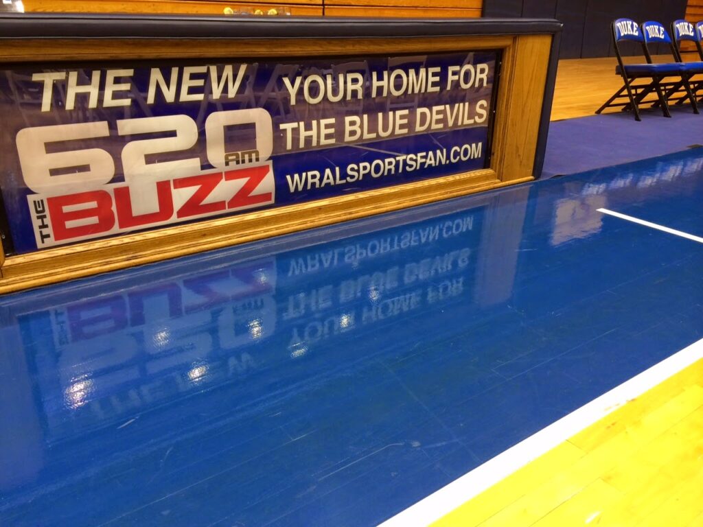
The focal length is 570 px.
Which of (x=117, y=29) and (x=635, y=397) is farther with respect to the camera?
(x=117, y=29)

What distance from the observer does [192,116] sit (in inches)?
82.5

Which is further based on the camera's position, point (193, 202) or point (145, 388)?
point (193, 202)

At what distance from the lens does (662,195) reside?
3100mm

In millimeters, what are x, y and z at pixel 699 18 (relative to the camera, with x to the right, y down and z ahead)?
(7268, -5130, 11922)

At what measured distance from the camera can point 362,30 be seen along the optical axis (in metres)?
2.31

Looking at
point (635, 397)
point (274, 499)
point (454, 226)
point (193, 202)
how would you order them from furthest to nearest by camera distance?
point (454, 226) > point (193, 202) > point (635, 397) > point (274, 499)

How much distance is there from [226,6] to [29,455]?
5463mm

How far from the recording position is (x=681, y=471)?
1262 mm

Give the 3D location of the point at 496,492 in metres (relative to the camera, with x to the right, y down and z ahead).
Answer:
(0.30, 0.48, 1.19)

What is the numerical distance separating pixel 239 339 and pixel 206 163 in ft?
2.62

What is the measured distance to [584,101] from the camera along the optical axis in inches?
237

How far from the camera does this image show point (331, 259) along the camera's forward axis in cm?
224

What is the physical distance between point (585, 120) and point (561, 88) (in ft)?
6.55

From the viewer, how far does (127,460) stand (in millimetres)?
1263

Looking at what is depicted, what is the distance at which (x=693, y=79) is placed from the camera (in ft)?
25.9

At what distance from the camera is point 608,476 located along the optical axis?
1.25 meters

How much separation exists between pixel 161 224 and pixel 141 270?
19 cm

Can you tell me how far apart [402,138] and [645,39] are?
12.3 ft

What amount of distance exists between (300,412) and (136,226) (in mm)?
1091

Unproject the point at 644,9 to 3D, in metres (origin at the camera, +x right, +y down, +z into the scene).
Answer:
(5.46, -4.73, 10.61)

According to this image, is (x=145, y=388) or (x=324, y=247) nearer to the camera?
(x=145, y=388)

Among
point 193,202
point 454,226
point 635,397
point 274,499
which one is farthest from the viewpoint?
point 454,226
